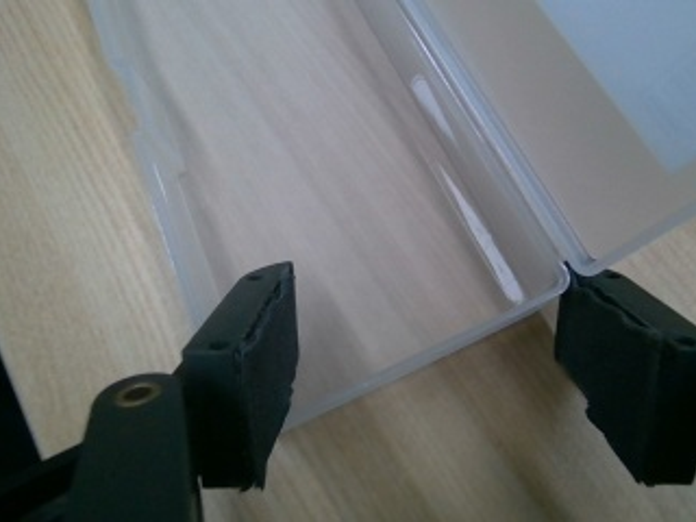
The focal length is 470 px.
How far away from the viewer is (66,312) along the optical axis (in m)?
0.119

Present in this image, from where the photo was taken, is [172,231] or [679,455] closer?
[679,455]

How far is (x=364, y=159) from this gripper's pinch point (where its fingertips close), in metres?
0.038

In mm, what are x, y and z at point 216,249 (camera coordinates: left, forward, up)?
(32, 120, 3)

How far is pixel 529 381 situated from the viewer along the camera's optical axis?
10.2 centimetres

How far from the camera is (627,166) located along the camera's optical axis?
0.113 meters

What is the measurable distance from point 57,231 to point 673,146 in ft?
0.501

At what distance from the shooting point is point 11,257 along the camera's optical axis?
12.5 centimetres

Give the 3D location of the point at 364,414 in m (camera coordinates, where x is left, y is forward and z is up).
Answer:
(-0.004, 0.103, -0.034)

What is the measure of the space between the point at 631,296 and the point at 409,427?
0.053 meters

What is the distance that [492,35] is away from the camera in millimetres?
134

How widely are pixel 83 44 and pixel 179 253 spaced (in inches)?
3.04

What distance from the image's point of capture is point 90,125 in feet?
0.448

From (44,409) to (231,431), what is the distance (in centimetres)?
7.0

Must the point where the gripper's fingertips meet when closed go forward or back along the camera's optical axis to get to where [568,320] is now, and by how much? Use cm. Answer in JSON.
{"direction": "back", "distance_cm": 3.0}

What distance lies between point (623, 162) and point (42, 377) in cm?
14.9

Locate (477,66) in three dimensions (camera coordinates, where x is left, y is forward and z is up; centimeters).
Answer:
(-3.6, 12.7, 5.4)

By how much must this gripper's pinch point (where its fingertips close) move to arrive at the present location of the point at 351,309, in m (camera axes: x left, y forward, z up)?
(0.017, 0.000, -0.005)

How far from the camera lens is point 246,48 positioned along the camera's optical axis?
140 mm

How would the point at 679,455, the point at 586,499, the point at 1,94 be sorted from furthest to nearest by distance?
the point at 1,94
the point at 586,499
the point at 679,455

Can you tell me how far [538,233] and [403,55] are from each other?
7.1 cm

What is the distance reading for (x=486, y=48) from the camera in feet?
0.432

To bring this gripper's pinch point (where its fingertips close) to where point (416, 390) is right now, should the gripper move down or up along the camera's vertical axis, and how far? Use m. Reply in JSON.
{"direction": "down", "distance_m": 0.022}

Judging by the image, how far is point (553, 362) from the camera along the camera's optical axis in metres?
0.102

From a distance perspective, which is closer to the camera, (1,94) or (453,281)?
(453,281)

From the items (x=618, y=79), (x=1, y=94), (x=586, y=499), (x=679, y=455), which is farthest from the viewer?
(x=1, y=94)
